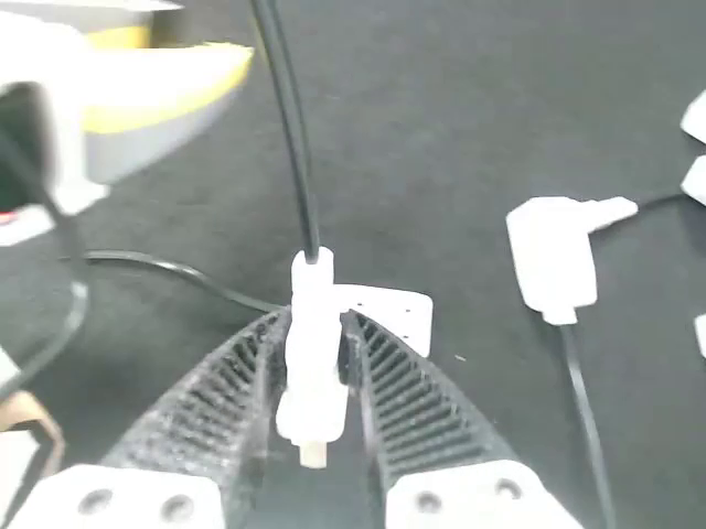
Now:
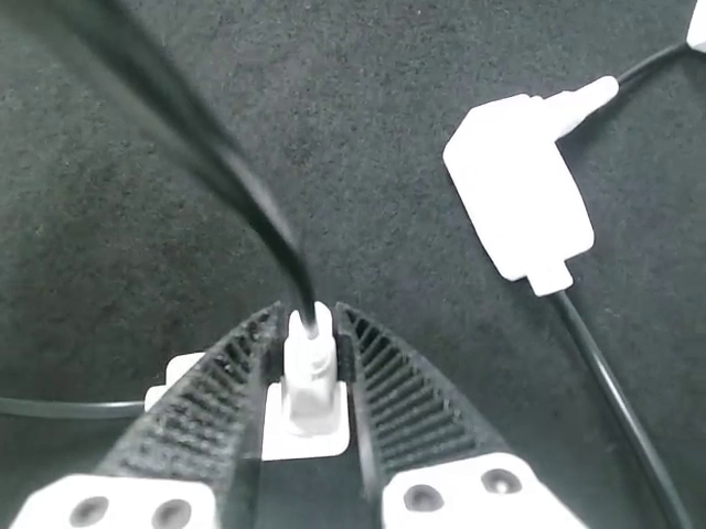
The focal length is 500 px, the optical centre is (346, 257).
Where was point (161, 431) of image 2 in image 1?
on the gripper
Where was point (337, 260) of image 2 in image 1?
[422, 267]
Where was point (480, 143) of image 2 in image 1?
[537, 217]
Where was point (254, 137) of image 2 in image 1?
[386, 173]
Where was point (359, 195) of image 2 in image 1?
[446, 229]
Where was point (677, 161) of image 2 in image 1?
[664, 262]
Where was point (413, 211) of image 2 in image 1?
[480, 248]
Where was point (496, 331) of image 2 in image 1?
[516, 340]
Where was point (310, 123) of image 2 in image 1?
[425, 174]
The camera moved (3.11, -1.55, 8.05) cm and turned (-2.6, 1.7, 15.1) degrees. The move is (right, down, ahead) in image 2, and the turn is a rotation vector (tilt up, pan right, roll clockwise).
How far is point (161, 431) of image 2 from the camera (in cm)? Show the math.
Same point in image 1: it moves with the camera, so can't triangulate
Depth ≈ 8.6 cm
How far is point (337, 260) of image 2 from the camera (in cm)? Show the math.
Same point in image 1: (422, 267)
Lens distortion: small
Without the rotation = (422, 267) rotated by (2.6, -1.7, -15.1) degrees = (404, 226)
Shift in x = 404 − 337 = 67 px
Pixels from centre = 404 − 346 = 58 px
Depth = (focal length × move right − pixels from centre × move ahead) ÷ shift = (500 × 3.11 − 58 × 8.05) ÷ 67 = (1555 − 466.9) ÷ 67 = 1088.1 ÷ 67 = 16.2 cm
